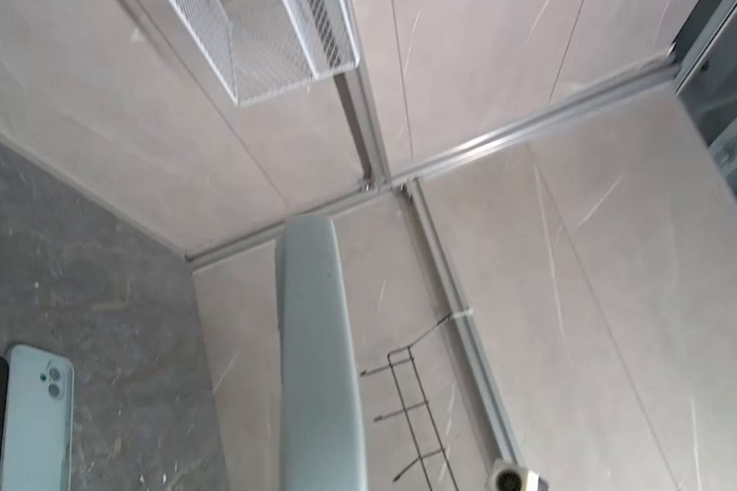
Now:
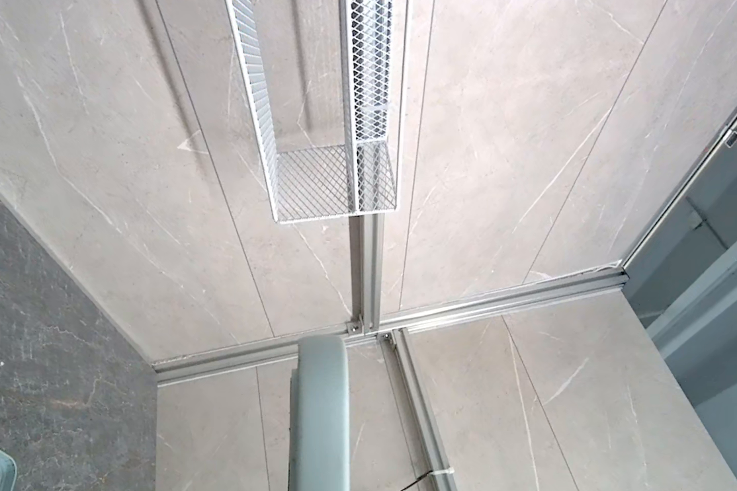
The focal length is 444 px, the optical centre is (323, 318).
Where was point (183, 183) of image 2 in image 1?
[149, 75]
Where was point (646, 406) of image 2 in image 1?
[687, 216]
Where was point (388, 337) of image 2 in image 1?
[403, 189]
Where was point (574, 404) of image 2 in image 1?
[604, 227]
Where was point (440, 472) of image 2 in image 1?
[459, 314]
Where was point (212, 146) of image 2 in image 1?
[164, 28]
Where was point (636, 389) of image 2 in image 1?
[676, 200]
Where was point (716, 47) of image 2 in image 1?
out of view
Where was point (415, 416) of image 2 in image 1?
[434, 265]
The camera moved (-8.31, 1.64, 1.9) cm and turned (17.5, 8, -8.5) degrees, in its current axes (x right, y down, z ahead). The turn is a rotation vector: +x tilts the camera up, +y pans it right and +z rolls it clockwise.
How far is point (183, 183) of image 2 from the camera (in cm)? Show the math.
Match in image 1: (149, 75)
Lens distortion: small, but non-square pixels can throw off triangulation
Depth ≈ 54.2 cm
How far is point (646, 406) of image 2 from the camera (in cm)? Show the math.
Match in image 1: (687, 216)
Lens distortion: small, but non-square pixels can throw off triangulation
Depth ≈ 78.7 cm
